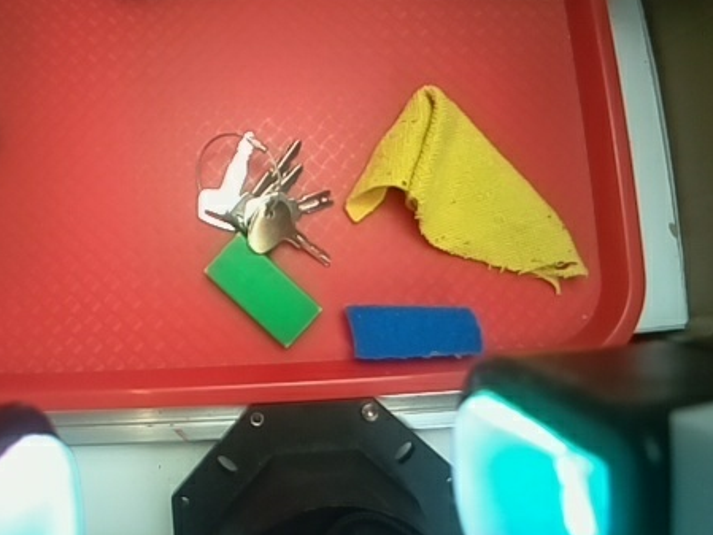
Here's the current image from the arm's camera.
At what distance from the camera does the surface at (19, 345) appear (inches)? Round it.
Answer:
about 10 in
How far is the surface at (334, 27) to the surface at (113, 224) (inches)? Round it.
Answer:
about 7 in
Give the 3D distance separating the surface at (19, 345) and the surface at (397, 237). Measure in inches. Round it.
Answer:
about 9 in
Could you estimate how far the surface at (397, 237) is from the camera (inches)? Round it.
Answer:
about 12 in
